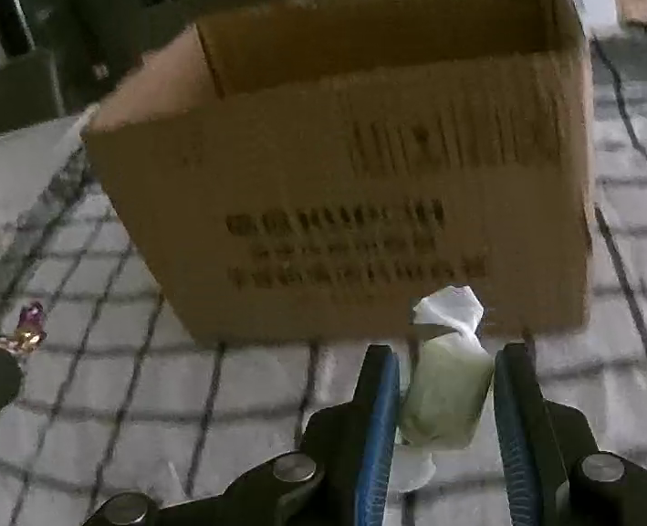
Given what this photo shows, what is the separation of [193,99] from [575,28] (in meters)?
0.242

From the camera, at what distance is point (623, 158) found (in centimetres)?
35.7

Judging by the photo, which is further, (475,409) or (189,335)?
(189,335)

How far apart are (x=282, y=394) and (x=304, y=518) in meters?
0.226

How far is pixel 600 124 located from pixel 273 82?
25.9 cm

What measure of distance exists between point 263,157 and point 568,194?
126mm

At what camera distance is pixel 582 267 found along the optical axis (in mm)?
232

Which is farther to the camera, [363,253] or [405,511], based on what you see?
[363,253]

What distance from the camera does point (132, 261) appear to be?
443 mm

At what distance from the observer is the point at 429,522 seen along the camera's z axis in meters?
0.218

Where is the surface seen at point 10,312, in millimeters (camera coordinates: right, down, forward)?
(-280, 49, 442)

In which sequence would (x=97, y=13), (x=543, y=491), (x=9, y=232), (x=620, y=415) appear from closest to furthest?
(x=543, y=491), (x=620, y=415), (x=9, y=232), (x=97, y=13)

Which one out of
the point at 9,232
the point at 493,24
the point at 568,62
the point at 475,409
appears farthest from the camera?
the point at 9,232

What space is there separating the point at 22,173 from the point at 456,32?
65.1cm

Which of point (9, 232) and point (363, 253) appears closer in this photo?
point (363, 253)

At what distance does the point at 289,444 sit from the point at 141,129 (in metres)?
0.163

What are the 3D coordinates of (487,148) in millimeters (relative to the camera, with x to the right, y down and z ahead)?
(61, -43, 202)

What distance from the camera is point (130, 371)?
0.346 meters

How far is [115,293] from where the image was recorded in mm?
415

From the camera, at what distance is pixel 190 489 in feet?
0.873

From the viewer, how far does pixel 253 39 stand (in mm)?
348

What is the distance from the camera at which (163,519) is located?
0.076 m

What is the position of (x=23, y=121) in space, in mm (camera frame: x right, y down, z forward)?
(-570, -238, 916)
